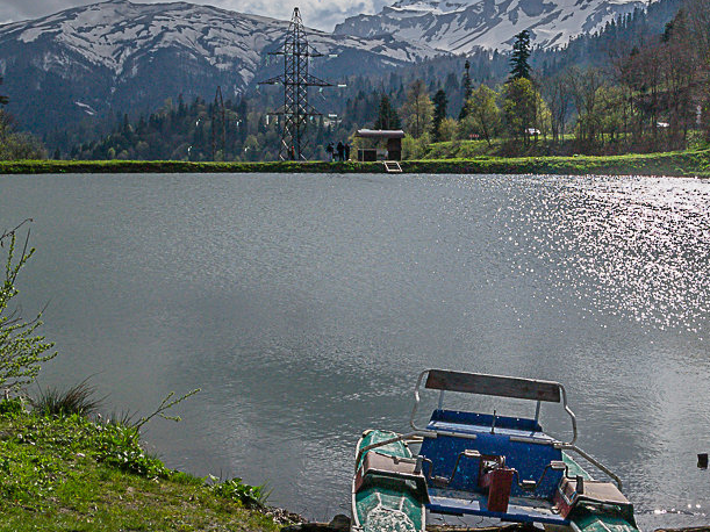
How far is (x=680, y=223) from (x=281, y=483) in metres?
43.0

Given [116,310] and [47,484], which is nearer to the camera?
[47,484]

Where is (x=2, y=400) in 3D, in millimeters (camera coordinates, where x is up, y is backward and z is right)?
(-2678, -15538, -7051)

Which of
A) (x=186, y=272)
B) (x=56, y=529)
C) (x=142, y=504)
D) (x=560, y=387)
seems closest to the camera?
(x=56, y=529)

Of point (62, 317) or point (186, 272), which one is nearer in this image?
point (62, 317)

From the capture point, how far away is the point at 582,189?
74.1 metres

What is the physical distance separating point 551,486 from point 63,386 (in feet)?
38.8

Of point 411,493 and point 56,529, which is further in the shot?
point 411,493

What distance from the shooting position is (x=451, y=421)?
14.1 metres

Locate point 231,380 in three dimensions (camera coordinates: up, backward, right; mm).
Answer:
(-2852, -19283, -3076)

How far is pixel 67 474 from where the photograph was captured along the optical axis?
38.9 ft

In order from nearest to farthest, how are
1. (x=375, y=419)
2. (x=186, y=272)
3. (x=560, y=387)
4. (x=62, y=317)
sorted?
(x=560, y=387) < (x=375, y=419) < (x=62, y=317) < (x=186, y=272)

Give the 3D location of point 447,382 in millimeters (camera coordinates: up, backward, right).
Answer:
(-2118, -13962, 1696)

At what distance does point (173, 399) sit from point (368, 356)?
18.6 feet

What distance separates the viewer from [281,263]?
1374 inches

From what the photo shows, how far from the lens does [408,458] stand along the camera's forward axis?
12.9 m

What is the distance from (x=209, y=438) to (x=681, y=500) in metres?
9.10

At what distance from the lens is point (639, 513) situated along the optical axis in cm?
1311

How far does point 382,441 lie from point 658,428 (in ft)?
24.1

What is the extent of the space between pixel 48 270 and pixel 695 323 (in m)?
25.3

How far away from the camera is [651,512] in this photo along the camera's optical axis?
13.2 meters

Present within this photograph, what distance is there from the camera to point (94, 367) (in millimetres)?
19972

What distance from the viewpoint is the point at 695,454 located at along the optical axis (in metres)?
15.6
